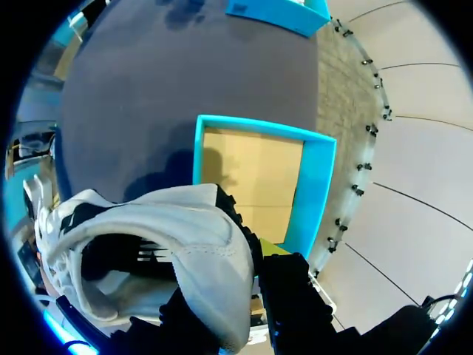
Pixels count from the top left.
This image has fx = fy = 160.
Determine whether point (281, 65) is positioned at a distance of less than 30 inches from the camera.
yes
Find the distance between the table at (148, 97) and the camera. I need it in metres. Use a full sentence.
The table at (148, 97) is at a depth of 0.307 metres.
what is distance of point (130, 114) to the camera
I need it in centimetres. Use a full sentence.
Seen from the camera, point (130, 114) lies at a depth of 30.5 centimetres.
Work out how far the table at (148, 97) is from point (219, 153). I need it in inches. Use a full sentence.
As the crow flies, the table at (148, 97) to point (219, 153) is 10.1 inches.
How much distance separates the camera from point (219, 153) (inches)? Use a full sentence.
Point (219, 153) sits 15.4 inches from the camera.
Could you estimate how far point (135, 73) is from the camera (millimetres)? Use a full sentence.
Relative to the camera, point (135, 73) sits at a depth of 272 millimetres.
